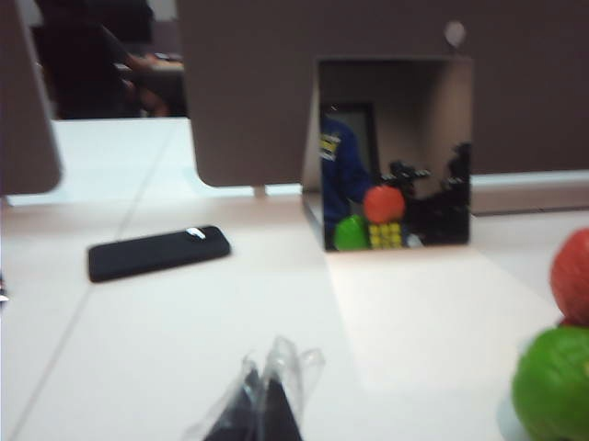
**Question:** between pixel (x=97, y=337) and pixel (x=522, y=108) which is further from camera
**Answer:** pixel (x=522, y=108)

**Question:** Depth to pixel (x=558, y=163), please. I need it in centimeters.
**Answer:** 77.8

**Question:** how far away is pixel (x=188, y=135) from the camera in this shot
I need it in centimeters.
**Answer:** 113.6

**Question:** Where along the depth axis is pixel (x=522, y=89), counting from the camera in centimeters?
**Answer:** 70.5

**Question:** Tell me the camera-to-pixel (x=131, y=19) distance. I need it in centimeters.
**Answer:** 346.0

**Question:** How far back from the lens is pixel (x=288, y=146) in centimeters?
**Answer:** 67.6

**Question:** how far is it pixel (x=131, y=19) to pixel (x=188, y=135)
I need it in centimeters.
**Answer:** 294.3

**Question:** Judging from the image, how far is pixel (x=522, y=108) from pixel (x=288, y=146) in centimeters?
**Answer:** 40.8

